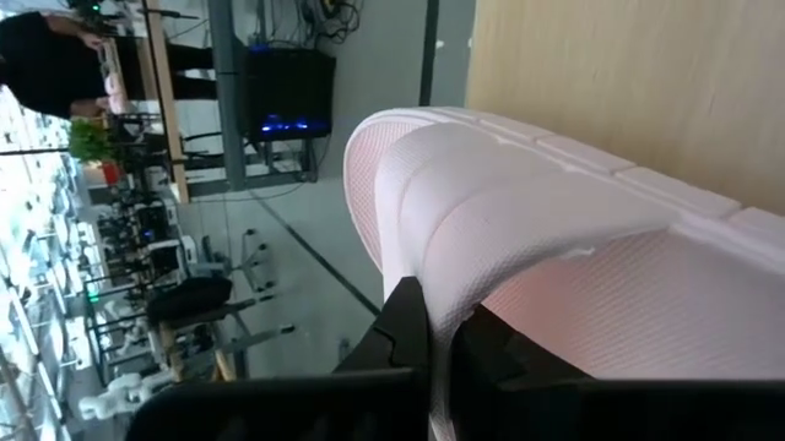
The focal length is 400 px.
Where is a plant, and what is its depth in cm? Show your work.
Location: (91, 148)
Opposite edges: (91, 121), (91, 161)
Size in the image = 161 - 121 = 40 px
True size ~ 19.6 cm
Distance = focal length * true size / size in the image = 400 * 19.6 / 40 = 196.0 cm
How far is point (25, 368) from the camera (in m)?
4.278
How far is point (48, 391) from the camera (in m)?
4.373
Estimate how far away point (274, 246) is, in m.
3.523
